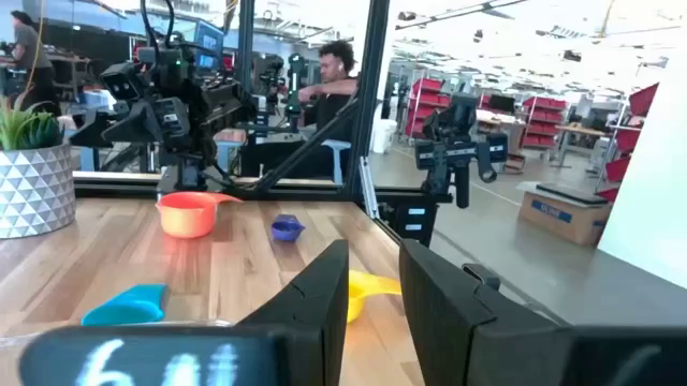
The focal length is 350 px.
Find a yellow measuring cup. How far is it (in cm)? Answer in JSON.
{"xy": [368, 284], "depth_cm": 41.5}
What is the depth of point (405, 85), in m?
4.968
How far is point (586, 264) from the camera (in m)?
2.882
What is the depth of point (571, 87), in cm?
470.1
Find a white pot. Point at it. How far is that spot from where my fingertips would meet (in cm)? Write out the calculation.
Where the fingertips would meet: pixel (378, 256), depth ≈ 11.0 cm
White pot: pixel (37, 180), depth ≈ 48.0 cm
Forward = object depth - fingertip depth = 48.0 - 11.0 = 37.0 cm
Right of the fingertips ≈ -44.1 cm
Down from the fingertips ≈ -4.1 cm
Straight-line distance = sqrt(forward^2 + right^2 + down^2) = sqrt(37.0^2 + (-44.1)^2 + (-4.1)^2) = 57.7 cm
